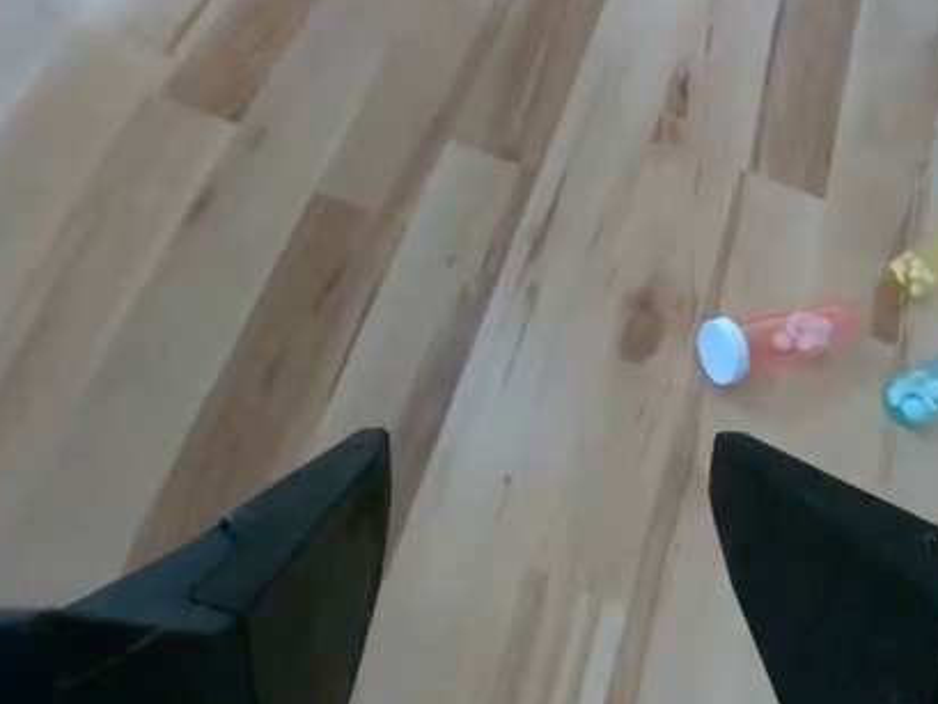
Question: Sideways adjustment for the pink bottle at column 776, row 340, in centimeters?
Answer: right by 11.0 cm

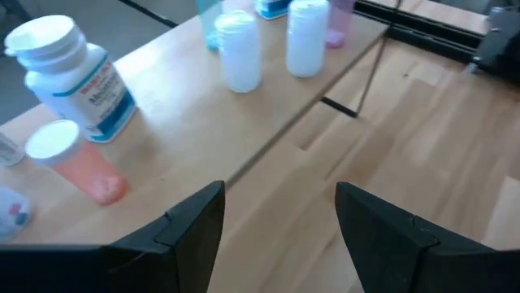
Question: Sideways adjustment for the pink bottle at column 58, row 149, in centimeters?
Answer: left by 11.4 cm

